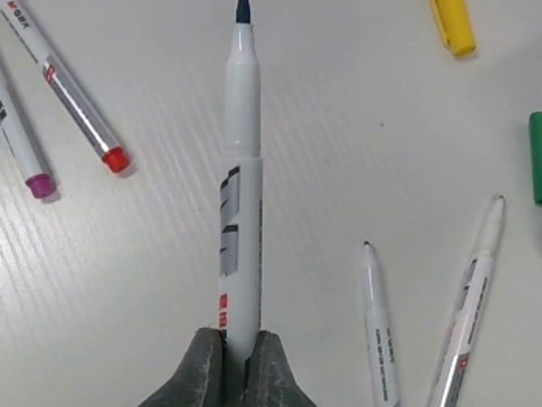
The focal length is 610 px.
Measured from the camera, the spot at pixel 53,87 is 27.4 centimetres away.
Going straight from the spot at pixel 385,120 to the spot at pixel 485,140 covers 4.8 centimetres.
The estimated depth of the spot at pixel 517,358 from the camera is 26.7 centimetres.
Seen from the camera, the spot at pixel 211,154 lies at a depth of 27.9 centimetres.
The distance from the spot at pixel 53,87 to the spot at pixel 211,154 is 7.5 centimetres.
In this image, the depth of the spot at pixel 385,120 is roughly 28.9 centimetres.
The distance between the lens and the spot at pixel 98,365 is 25.2 centimetres.
